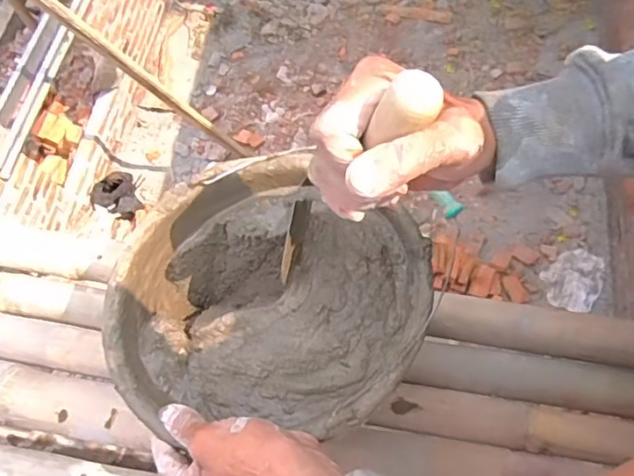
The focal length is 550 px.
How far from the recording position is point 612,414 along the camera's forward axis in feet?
2.052

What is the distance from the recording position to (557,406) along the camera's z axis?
0.632 meters

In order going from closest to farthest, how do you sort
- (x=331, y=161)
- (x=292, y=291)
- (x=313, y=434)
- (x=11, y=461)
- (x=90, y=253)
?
(x=331, y=161), (x=313, y=434), (x=292, y=291), (x=11, y=461), (x=90, y=253)

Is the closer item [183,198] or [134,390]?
[134,390]

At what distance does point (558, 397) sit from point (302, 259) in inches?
14.61

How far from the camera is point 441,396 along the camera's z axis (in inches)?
24.94

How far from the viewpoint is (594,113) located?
0.319 metres

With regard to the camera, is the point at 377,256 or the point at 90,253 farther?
the point at 90,253

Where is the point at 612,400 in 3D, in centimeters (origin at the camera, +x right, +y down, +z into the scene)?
(33.7, 18.6, 62.6)

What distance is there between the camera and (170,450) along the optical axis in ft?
1.411

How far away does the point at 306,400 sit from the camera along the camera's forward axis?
469 mm

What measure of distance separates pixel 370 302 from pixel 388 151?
22.1cm

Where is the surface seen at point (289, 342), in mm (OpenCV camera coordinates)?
(-24, 89, 472)

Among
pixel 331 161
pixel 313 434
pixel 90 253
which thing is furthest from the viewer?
pixel 90 253

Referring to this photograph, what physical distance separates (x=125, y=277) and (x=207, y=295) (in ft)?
0.433

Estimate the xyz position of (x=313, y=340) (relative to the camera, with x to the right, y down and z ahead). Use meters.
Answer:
(-0.003, 0.087, 0.468)

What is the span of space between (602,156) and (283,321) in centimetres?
27.5

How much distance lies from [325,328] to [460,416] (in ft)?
0.826

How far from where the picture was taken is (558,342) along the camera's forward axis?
650 millimetres

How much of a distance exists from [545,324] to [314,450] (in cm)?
37.4

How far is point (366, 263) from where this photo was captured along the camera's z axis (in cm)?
48.3

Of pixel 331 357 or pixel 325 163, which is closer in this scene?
pixel 325 163

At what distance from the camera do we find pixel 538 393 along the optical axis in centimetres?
63.8
